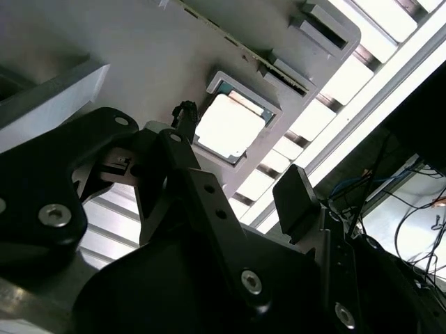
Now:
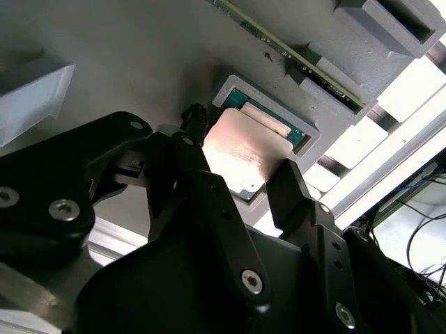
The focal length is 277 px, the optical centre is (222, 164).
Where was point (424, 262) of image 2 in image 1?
[411, 251]
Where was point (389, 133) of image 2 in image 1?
[336, 114]
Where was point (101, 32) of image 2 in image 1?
[129, 42]
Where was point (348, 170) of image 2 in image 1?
[309, 142]
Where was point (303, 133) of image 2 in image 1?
[272, 113]
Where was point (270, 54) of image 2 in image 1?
[245, 56]
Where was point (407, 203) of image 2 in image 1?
[393, 193]
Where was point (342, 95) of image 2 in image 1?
[293, 84]
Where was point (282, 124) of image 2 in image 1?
[257, 107]
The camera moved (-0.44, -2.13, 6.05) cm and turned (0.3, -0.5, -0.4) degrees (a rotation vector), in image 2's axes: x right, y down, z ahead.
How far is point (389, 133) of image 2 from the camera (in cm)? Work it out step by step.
Same point in image 1: (336, 114)
Lens distortion: small
With the camera's turn undone = (336, 114) rotated by (-0.3, 0.5, 0.4) degrees = (339, 116)
Disparity in x = 339 - 389 = -50 px
Pixels from centre = 339 - 222 = 117 px
Depth = (focal length · move right - pixels from centre · move ahead) / disparity = (277 · (-0.44) - 117 · 6.05) / (-50) = (-121.88 - 707.85) / (-50) = -829.73 / (-50) = 16.6 cm
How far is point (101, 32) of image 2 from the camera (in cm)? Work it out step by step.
Same point in image 1: (129, 42)
Lens distortion: small
With the camera's turn undone = (129, 42) rotated by (-0.3, 0.5, 0.4) degrees = (133, 43)
Disparity in x = 133 - 101 = 32 px
Pixels from centre = 133 - 222 = -89 px
Depth = (focal length · move right - pixels from centre · move ahead) / disparity = (277 · (-0.44) - (-89) · 6.05) / 32 = (-121.88 - (-538.45)) / 32 = 416.57 / 32 = 13.0 cm
